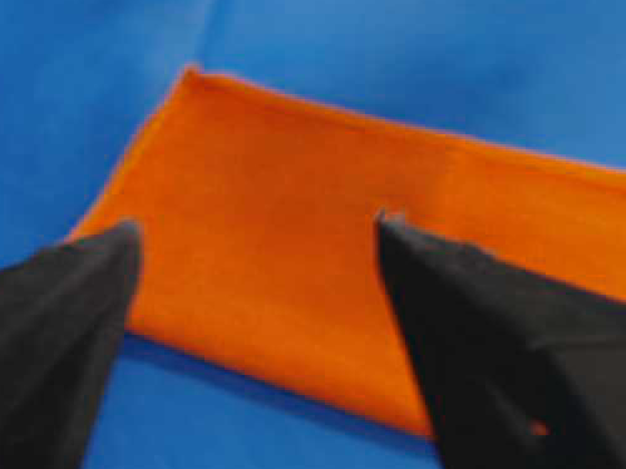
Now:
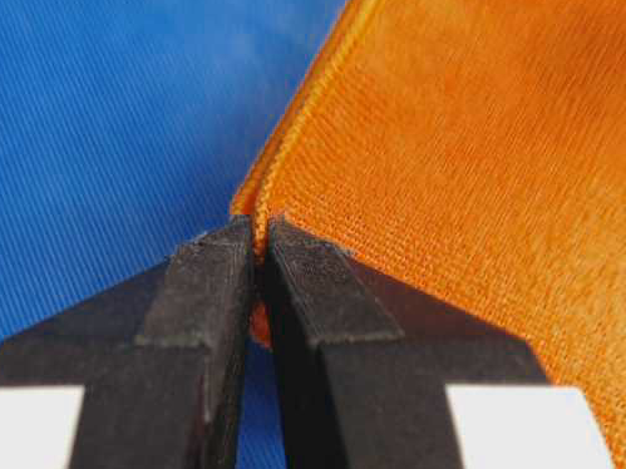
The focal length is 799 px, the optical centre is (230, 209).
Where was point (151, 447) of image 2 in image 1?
on the gripper
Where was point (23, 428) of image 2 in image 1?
moved
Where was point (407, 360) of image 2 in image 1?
on the gripper
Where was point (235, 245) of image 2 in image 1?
on the gripper
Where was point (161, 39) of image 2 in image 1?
out of view
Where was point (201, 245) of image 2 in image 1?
on the gripper
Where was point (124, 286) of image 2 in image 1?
on the gripper
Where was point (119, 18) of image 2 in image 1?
out of view
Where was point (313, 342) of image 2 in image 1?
on the gripper
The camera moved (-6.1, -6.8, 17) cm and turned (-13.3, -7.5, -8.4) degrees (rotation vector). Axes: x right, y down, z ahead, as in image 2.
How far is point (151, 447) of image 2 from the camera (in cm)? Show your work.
In image 1: it moves with the camera, so can't triangulate
Estimated depth ≈ 7.3 cm
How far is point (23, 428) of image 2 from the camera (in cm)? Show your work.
In image 1: it moved, so can't triangulate
Estimated depth ≈ 6.8 cm
